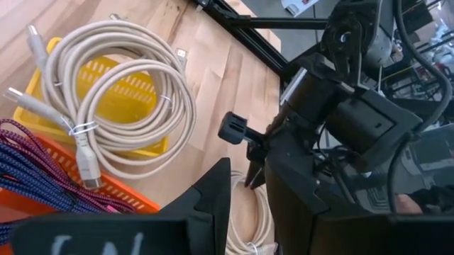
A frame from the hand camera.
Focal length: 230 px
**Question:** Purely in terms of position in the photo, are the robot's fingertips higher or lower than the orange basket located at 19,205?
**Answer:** higher

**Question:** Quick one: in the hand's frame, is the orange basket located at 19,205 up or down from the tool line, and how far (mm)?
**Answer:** 95 down

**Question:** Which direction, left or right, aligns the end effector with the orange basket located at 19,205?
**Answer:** left

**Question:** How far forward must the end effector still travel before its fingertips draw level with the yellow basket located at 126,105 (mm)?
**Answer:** 235

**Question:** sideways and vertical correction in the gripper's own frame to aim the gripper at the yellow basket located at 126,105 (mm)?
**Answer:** 163 to the left, 26 down

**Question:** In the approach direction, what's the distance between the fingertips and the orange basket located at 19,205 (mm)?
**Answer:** 92

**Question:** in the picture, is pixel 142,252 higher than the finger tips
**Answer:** no

